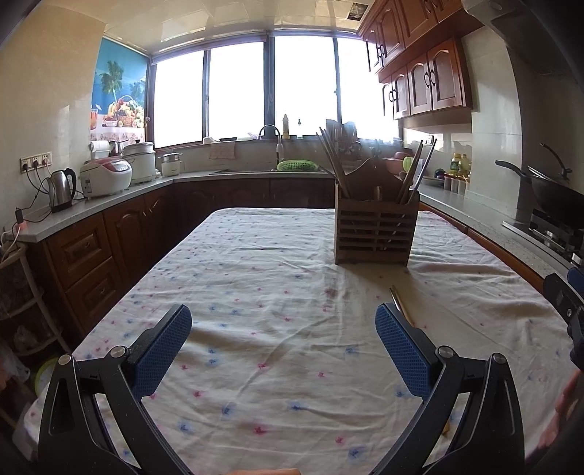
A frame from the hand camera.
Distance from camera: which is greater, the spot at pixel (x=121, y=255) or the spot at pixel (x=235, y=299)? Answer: Between the spot at pixel (x=235, y=299) and the spot at pixel (x=121, y=255), the one that lies farther from the camera is the spot at pixel (x=121, y=255).
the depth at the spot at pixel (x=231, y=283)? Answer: As far as I can tell, the spot at pixel (x=231, y=283) is 329 mm from the camera.
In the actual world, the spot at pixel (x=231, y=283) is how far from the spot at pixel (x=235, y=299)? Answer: The 3D distance between the spot at pixel (x=231, y=283) and the spot at pixel (x=235, y=299) comes to 40 mm.
